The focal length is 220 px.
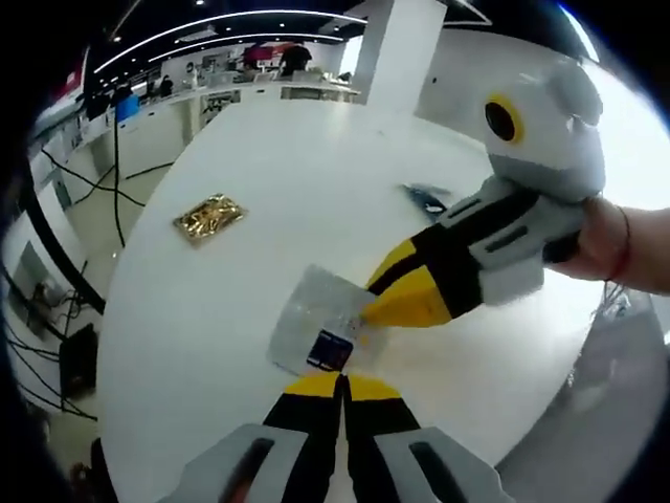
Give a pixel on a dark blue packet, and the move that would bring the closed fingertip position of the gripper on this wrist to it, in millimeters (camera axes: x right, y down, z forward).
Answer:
[426,195], offset (114, -155, 148)

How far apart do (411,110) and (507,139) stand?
304.8 cm

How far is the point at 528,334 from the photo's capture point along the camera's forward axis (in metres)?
0.164

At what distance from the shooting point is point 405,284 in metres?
0.107

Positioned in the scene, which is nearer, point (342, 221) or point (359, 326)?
point (359, 326)

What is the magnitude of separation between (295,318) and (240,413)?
0.068 m

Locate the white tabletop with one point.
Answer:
[209,304]

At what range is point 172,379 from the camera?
95mm

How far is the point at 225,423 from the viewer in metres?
0.090

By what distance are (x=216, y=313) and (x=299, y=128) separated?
43.8 centimetres

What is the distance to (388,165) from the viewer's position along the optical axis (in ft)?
1.080

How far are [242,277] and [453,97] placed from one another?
339.9 centimetres

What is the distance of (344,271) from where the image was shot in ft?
0.564

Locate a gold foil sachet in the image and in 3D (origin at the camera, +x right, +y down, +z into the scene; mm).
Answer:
[209,216], at (-131, -55, 182)

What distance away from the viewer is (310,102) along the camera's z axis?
0.687 metres

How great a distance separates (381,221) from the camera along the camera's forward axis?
0.727ft

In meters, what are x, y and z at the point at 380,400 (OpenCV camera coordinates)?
(0.014, 0.050, 0.076)

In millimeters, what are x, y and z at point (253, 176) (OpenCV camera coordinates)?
(-113, -121, 242)

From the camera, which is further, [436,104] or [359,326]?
[436,104]

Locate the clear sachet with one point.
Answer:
[316, 329]

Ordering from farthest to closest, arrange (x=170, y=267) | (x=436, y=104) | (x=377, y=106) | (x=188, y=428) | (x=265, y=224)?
1. (x=436, y=104)
2. (x=377, y=106)
3. (x=265, y=224)
4. (x=170, y=267)
5. (x=188, y=428)
